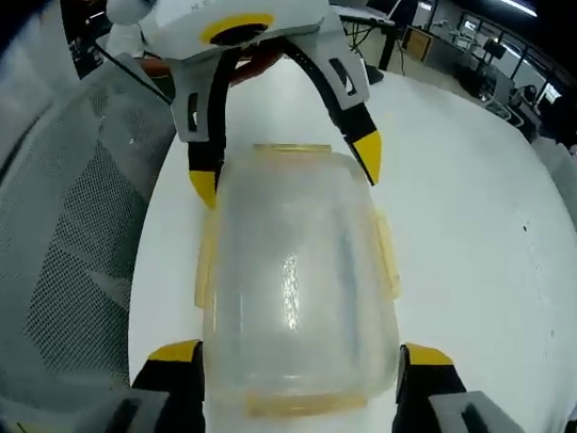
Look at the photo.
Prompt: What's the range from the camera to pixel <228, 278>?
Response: approximately 16.9cm

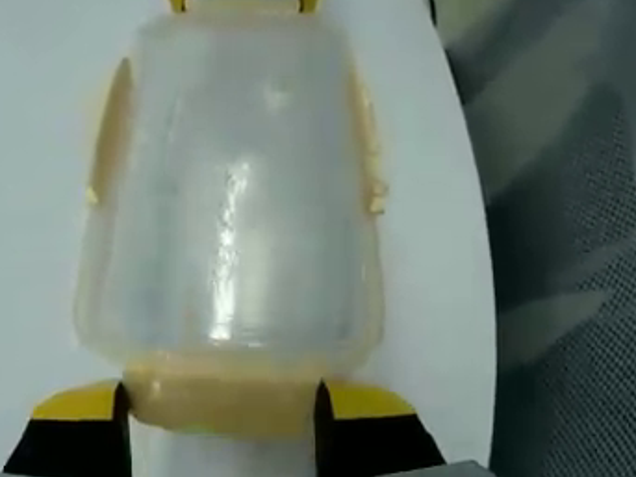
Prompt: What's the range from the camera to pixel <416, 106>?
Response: approximately 27.0cm

